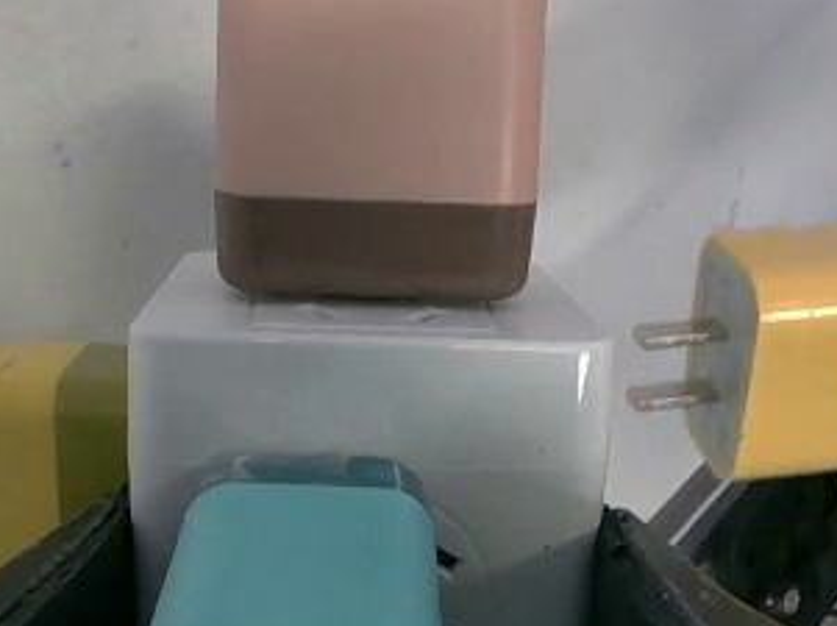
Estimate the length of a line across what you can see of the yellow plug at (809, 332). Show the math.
True size ~ 4.2 cm
Edge pixels: (802, 228), (820, 470)
Apparent size = sqrt((820 - 802)**2 + (470 - 228)**2) = 243 px
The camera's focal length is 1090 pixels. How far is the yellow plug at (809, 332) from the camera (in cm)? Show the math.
Depth = focal length * true size / apparent size = 1090 * 4.2 / 243 = 18.8 cm
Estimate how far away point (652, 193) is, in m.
0.36
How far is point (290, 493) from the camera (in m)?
0.12
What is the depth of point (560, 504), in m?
0.13
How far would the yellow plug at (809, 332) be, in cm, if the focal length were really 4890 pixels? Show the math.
Depth = focal length * true size / apparent size = 4890 * 4.2 / 243 = 84.5 cm
